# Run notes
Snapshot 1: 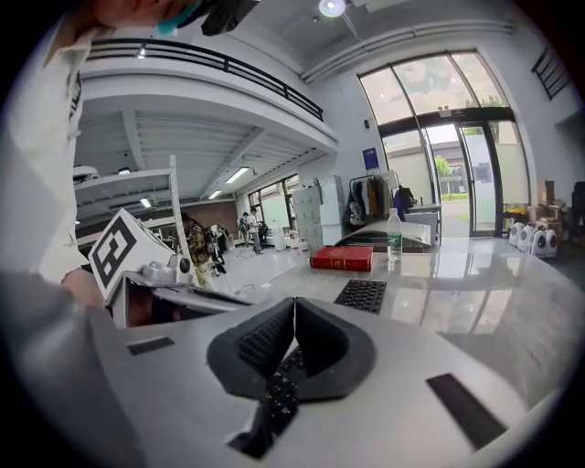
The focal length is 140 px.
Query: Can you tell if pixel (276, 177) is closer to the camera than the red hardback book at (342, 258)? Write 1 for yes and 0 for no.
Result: 0
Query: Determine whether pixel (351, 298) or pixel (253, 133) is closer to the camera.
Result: Pixel (351, 298)
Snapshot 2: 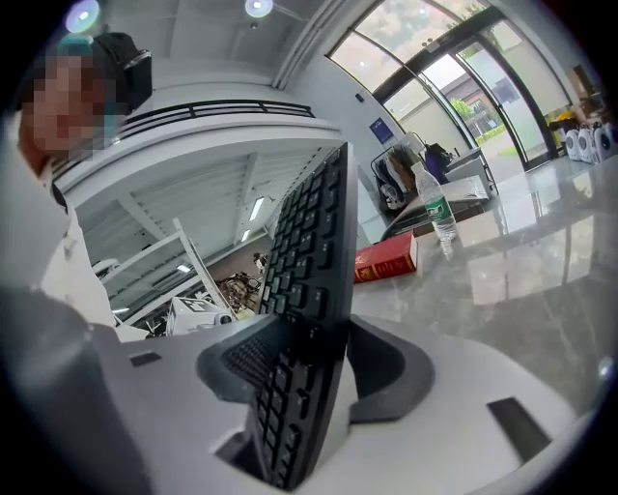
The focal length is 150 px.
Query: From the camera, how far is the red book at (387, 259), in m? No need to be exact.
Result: Approx. 0.4 metres
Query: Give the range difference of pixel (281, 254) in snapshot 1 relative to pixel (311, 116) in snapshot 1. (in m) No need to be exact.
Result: Approx. 2.0 metres
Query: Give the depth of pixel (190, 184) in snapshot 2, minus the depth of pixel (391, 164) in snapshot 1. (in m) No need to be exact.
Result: -0.8 metres
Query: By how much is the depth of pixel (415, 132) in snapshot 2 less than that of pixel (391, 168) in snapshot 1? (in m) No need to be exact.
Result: 1.0 metres
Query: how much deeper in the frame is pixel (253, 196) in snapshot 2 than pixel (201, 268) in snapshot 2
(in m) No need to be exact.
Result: Approx. 2.6 metres
